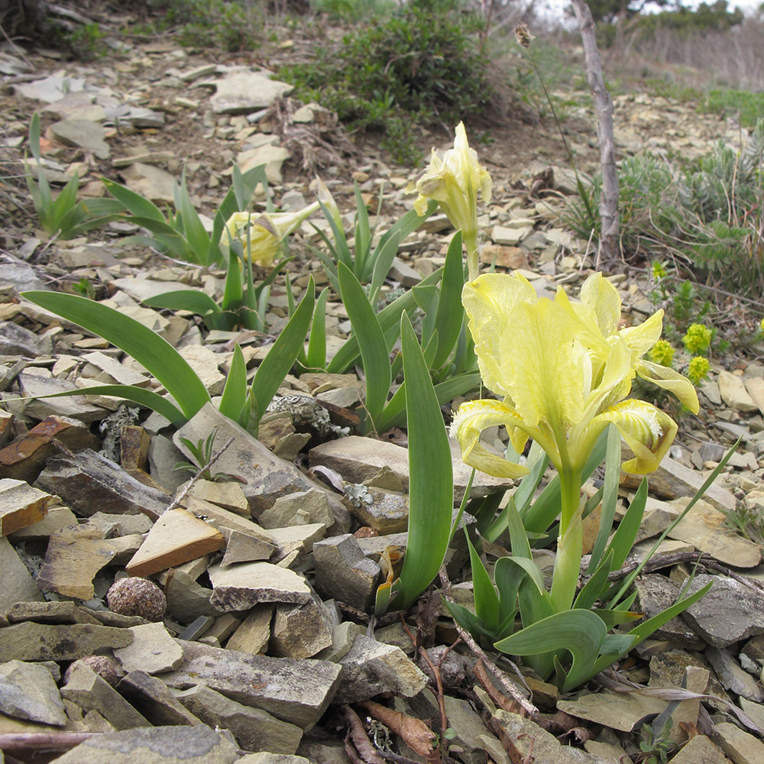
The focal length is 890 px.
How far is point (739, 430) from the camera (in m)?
0.54
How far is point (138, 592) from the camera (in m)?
0.32
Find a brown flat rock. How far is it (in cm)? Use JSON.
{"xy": [174, 543], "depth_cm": 33.5}
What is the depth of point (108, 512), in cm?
36.8
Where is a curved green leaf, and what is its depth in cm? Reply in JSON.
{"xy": [425, 474], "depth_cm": 32.3}
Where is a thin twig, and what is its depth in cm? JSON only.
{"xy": [489, 662], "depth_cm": 32.7}
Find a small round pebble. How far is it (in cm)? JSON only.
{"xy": [137, 598], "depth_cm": 31.8}
